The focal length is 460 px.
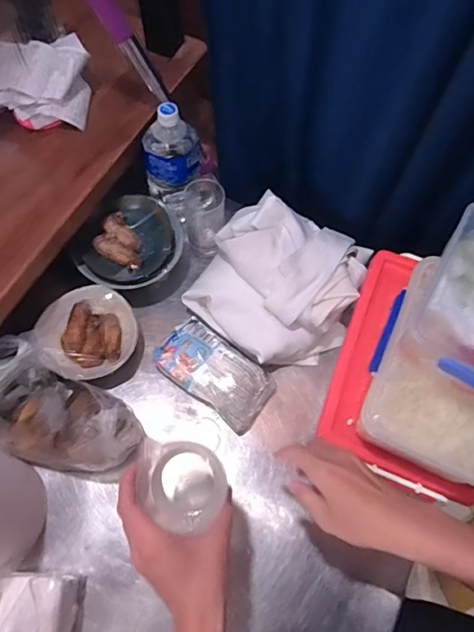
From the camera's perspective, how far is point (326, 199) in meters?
0.897

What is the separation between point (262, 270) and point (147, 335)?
217 millimetres

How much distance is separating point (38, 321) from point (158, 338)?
18.4cm

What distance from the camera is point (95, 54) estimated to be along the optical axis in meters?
0.792

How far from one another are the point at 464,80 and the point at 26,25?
2.160 feet

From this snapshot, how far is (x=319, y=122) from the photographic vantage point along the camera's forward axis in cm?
80.7

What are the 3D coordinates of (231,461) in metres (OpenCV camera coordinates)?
(-0.008, 0.217, 0.681)

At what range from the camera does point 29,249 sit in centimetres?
61.6

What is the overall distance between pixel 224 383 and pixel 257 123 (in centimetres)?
48.0

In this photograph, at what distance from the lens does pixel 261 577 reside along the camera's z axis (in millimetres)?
615

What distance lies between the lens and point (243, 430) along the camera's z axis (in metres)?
0.672

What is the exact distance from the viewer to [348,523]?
434mm

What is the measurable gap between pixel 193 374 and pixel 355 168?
0.475 m

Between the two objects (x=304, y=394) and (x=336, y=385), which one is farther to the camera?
(x=304, y=394)

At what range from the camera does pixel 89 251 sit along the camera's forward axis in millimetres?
721

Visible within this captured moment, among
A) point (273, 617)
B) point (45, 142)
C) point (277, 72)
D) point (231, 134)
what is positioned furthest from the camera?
point (231, 134)

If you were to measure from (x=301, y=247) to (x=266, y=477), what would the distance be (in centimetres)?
34.2

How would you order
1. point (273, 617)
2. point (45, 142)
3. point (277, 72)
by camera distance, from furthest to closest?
point (277, 72) → point (45, 142) → point (273, 617)

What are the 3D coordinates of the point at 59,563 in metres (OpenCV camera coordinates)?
(-0.238, 0.332, 0.614)

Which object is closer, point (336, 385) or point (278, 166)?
point (336, 385)

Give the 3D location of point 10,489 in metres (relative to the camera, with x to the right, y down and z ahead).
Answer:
(-0.293, 0.226, 0.594)

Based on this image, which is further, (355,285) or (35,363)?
(355,285)

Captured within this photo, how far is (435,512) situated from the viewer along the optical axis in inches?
16.79
